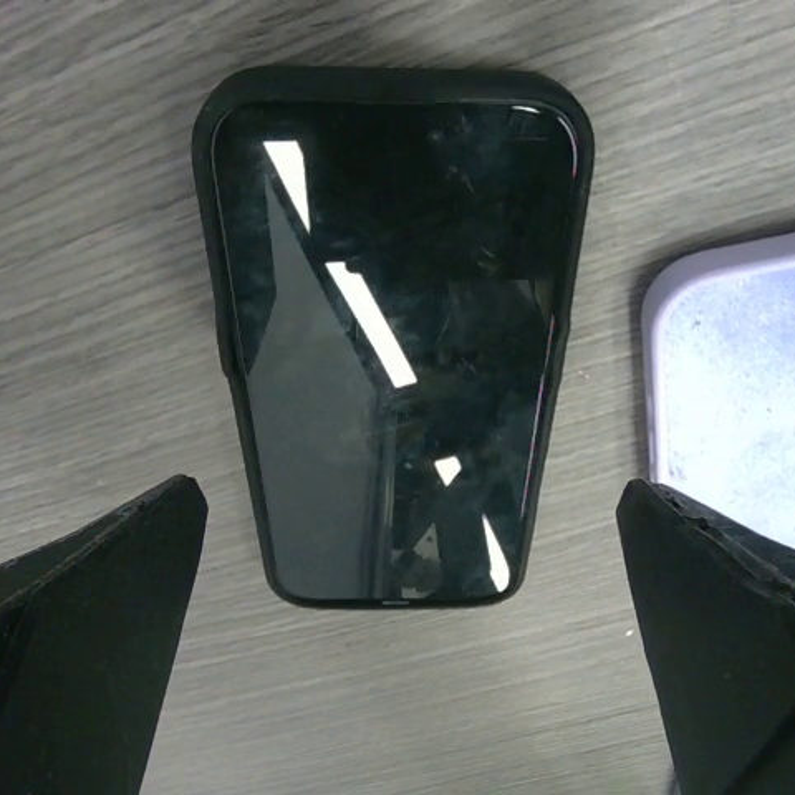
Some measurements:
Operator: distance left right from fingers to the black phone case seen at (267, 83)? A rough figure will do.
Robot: 0.03 m left.
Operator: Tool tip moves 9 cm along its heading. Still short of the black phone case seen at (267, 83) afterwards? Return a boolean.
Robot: False
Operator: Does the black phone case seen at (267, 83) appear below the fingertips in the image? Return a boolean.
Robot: False.
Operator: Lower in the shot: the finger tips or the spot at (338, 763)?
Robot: The spot at (338, 763).
